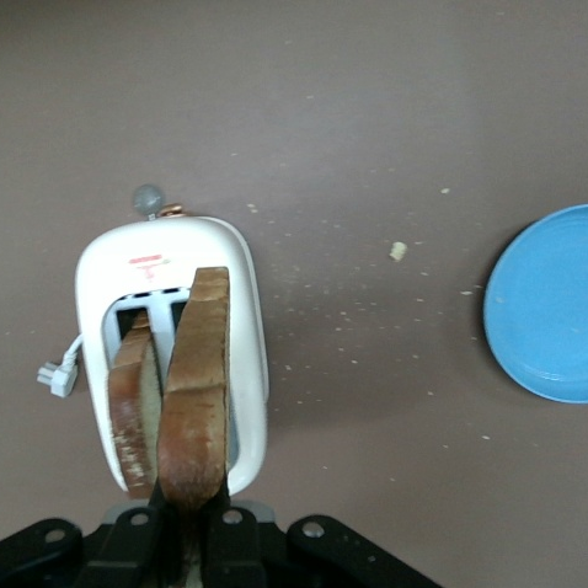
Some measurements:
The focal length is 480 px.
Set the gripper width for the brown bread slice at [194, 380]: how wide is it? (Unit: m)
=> 0.017 m
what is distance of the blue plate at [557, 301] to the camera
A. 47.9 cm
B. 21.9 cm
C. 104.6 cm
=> A
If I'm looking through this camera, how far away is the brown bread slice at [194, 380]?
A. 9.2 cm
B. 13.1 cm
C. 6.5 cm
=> B
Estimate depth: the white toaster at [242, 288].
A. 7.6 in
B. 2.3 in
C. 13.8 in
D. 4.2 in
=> C
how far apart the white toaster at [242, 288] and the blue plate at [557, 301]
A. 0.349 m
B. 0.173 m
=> A
